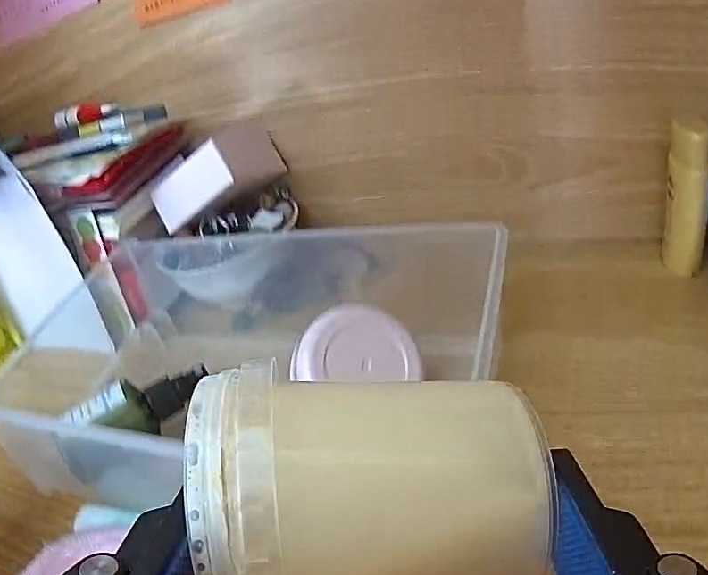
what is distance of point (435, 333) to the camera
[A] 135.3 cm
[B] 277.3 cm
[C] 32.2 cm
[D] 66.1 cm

C

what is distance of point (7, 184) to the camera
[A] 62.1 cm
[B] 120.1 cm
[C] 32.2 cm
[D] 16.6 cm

C

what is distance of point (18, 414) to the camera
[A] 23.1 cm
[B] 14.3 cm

A

